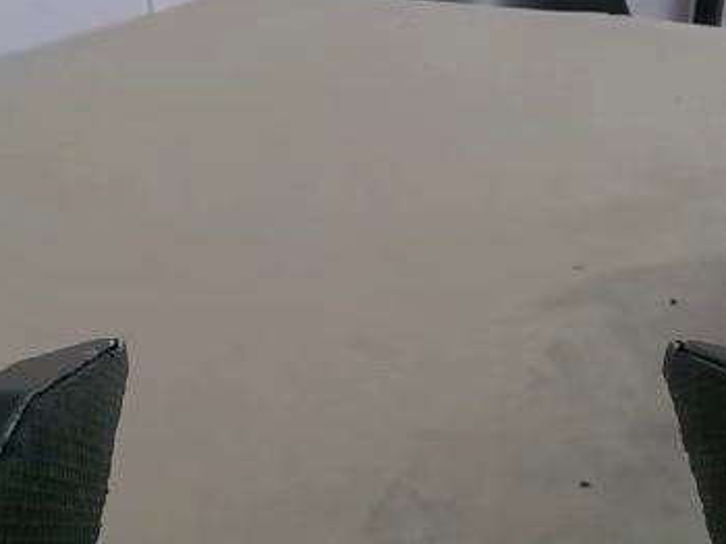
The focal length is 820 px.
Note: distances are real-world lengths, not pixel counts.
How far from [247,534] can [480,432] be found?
7.0 centimetres

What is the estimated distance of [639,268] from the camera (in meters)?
0.30

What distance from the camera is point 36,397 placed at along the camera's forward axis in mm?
76

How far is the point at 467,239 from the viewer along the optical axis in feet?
1.07

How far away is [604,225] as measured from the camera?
0.33m

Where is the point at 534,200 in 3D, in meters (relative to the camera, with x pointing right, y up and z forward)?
(0.073, 0.030, 0.354)

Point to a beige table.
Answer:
(345,192)

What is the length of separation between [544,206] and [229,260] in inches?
5.24

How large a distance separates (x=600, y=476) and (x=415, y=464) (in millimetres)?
47

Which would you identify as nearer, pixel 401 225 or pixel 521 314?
pixel 521 314

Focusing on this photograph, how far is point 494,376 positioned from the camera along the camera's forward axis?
0.813ft

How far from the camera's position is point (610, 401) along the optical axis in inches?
9.25

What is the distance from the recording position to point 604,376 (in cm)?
24.5

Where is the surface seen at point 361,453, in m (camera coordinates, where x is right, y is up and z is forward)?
(0.000, -0.050, 0.222)

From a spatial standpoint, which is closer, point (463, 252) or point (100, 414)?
point (100, 414)

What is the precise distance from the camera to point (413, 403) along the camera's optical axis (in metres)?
0.24

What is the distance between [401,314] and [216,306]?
67mm

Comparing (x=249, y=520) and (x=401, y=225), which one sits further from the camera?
(x=401, y=225)
